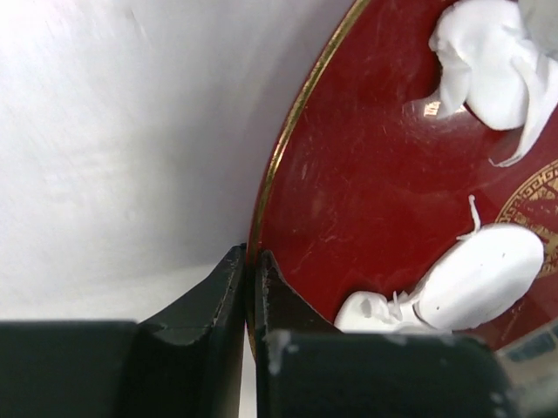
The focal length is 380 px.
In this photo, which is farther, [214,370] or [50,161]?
[50,161]

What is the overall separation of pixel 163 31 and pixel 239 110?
0.103 feet

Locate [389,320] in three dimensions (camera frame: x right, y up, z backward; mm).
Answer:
(51, -51, -175)

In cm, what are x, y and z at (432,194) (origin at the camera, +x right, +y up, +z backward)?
(6.2, 0.6, -15.6)

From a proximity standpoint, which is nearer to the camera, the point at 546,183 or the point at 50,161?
the point at 50,161

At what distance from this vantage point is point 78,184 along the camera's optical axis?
0.122 m

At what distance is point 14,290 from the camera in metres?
0.136

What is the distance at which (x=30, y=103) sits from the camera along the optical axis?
0.107 meters

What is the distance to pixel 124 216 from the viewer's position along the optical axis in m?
0.132

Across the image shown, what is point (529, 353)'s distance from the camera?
0.703 ft

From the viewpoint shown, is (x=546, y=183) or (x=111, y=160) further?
(x=546, y=183)

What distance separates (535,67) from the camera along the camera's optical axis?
0.424ft

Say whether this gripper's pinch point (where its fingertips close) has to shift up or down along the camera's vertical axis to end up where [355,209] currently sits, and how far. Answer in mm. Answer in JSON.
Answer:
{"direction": "up", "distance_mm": 19}

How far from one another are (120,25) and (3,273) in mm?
98

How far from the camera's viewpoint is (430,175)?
5.92 inches

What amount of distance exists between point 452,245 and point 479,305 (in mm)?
38

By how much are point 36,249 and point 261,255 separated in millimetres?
80

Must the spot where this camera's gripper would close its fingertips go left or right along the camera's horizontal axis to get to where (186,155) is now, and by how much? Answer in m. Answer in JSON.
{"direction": "left", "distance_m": 0.020}

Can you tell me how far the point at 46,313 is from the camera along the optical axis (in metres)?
0.145

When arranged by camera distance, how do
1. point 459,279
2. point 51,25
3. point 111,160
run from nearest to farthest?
point 51,25
point 111,160
point 459,279

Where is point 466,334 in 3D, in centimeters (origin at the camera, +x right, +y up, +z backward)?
(9.6, -6.4, -19.4)

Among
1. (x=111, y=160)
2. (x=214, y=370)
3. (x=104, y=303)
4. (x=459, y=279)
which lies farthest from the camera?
(x=459, y=279)

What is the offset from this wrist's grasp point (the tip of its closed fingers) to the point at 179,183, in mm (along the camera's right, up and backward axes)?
(-24, 28, 19)

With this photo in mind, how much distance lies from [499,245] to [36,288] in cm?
19.7

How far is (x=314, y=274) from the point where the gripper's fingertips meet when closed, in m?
0.028

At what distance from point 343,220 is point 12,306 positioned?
133 mm

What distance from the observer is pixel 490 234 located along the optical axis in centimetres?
17.2
